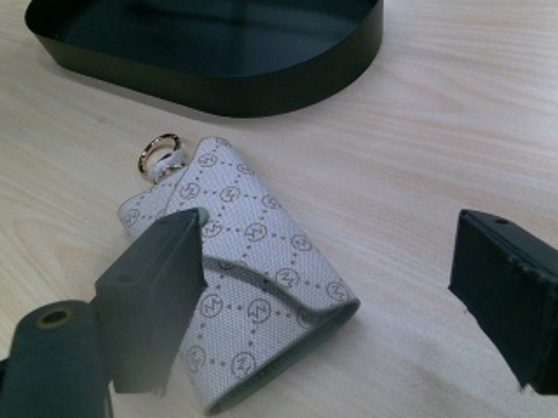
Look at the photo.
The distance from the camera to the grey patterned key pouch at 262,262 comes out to five inches.
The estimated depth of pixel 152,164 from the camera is eight inches.
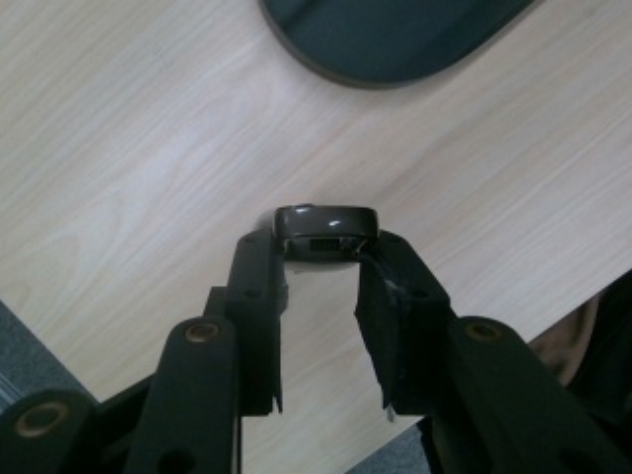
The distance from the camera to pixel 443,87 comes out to eleven inches.
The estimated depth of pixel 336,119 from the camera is eleven inches.
